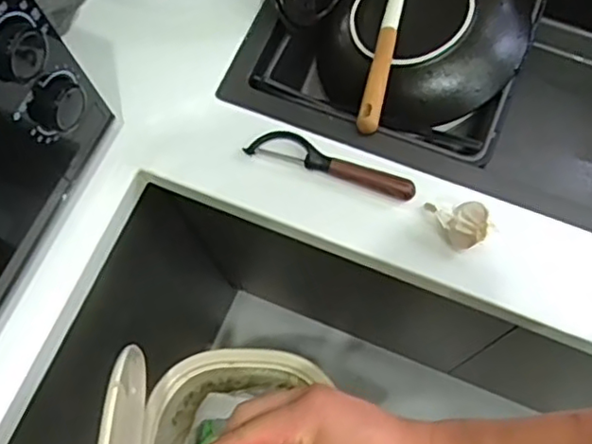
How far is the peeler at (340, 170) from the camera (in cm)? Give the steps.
Edges: (255, 139), (416, 188)
True size ≈ 16.0 cm
Apparent size = √((416 − 255)² + (188 − 139)²) = 168 px
Focal length ≈ 640 px
Depth = focal length × true size / apparent size = 640 × 16.0 / 168 = 61.0 cm
